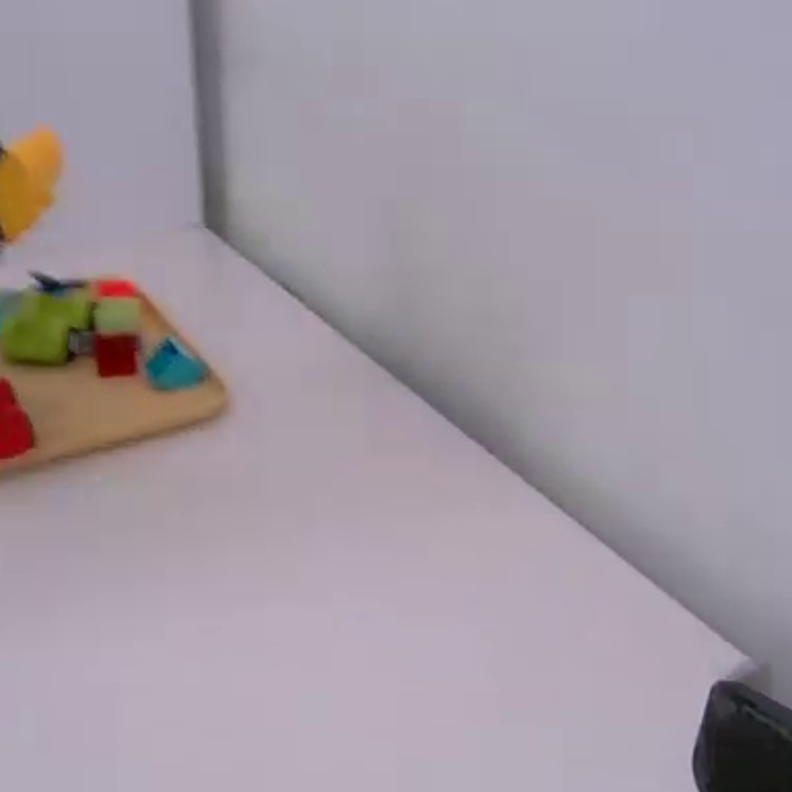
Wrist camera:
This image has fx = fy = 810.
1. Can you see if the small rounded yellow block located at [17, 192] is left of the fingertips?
Yes.
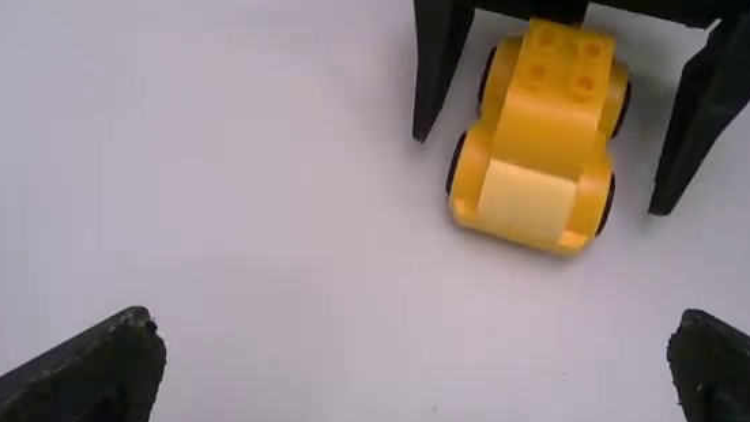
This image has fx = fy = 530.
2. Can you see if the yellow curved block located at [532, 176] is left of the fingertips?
No.
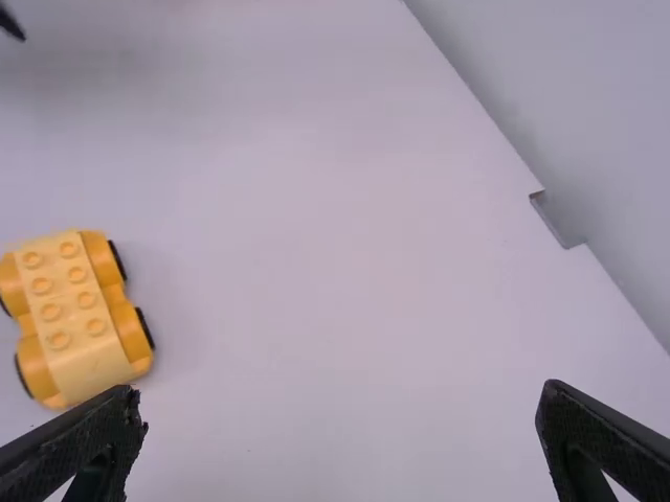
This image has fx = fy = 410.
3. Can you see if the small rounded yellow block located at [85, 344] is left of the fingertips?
Yes.
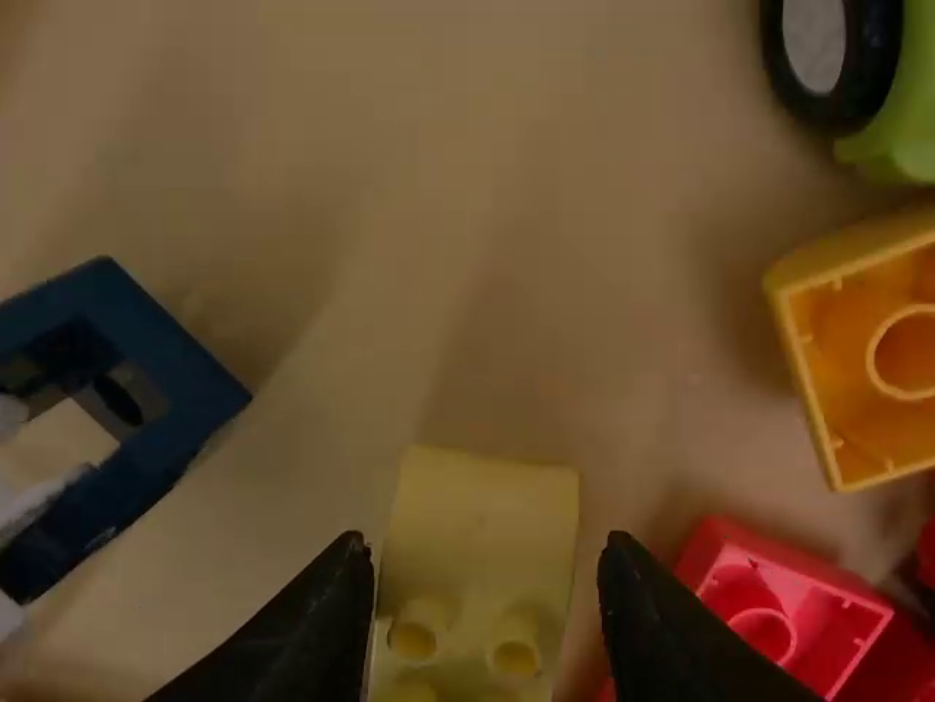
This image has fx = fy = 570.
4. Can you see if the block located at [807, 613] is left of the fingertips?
No.
